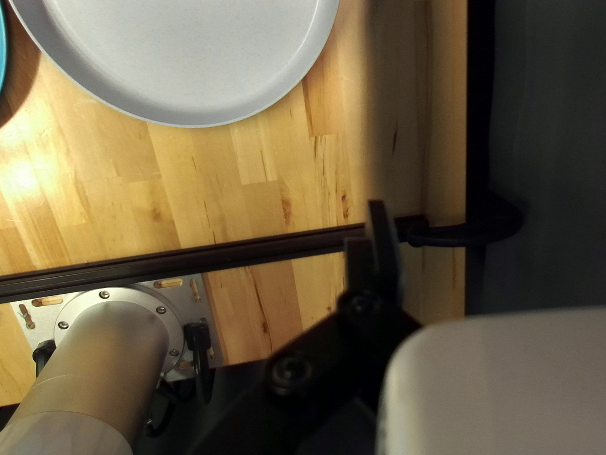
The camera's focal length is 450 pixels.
distance from camera to the silver metal plate located at (187, 308)?
Answer:
~48.0 centimeters.
Depth of the point at (575, 100) from the viewer?
Answer:
~37.5 centimeters.
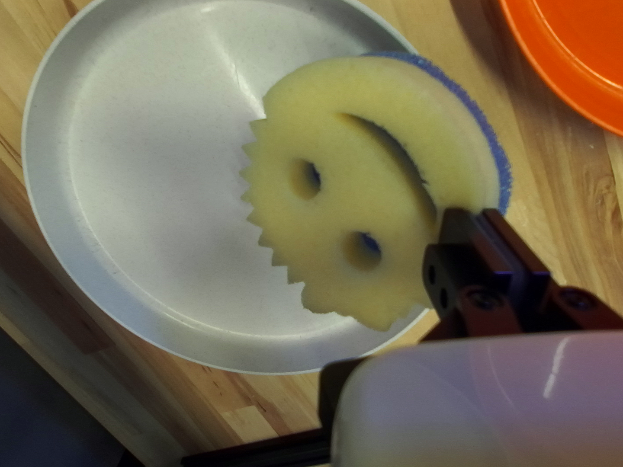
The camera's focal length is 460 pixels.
distance from camera to the pale plate located at (155, 173)?
Answer:
~27.3 centimeters.
Depth of the sponge located at (364, 191) from the viewer?
Answer:
~15.7 centimeters.
